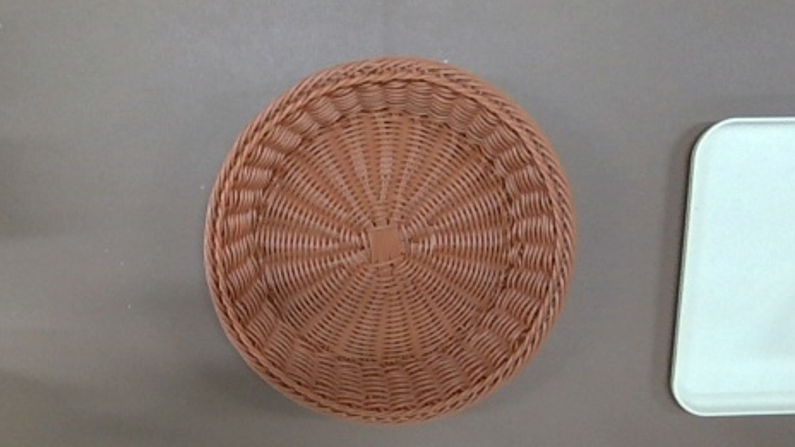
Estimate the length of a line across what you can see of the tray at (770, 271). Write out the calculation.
Physical size ~ 26.9 cm
Opposite edges: (770, 119), (770, 415)
Size in the image = 415 - 119 = 296 px
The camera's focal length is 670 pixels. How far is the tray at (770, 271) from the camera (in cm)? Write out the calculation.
Distance from the camera = focal length * physical size / size in the image = 670 * 26.9 / 296 = 60.9 cm
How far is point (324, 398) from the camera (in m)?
0.56
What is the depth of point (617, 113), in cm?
55.7
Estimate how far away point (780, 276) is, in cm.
58.6
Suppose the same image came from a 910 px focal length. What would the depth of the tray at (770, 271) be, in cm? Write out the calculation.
Distance from the camera = focal length * physical size / size in the image = 910 * 26.9 / 296 = 82.7 cm
